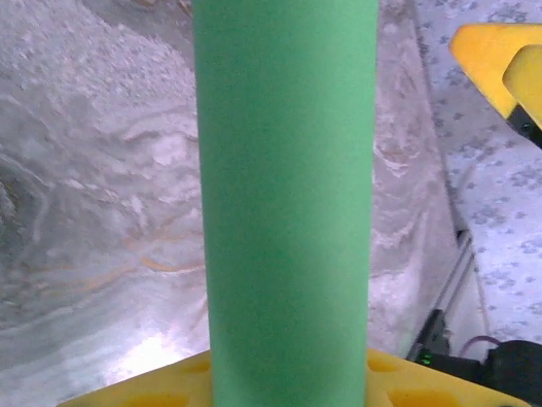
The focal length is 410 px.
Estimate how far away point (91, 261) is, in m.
0.183
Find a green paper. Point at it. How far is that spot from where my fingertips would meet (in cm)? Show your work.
Where the fingertips would meet: pixel (287, 369), depth ~ 9.3 cm
Green paper: pixel (284, 38), depth ~ 5.1 cm
Forward = object depth - fingertip depth = 5.1 - 9.3 = -4.2 cm
Right of the fingertips ~ -0.1 cm
Down from the fingertips ~ -5.8 cm
Total distance = sqrt(forward**2 + right**2 + down**2) = sqrt((-4.2)**2 + (-0.1)**2 + (-5.8)**2) = 7.2 cm
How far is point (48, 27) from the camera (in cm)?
17.4
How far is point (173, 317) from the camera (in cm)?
21.5
